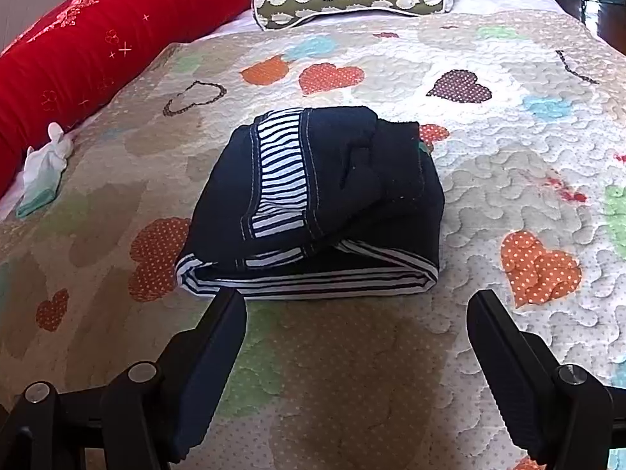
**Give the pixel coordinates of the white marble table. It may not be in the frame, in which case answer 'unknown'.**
unknown

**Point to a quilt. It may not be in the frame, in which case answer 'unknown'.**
(x=587, y=159)

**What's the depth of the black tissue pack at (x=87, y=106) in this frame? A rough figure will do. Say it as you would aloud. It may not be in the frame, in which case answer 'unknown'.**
unknown

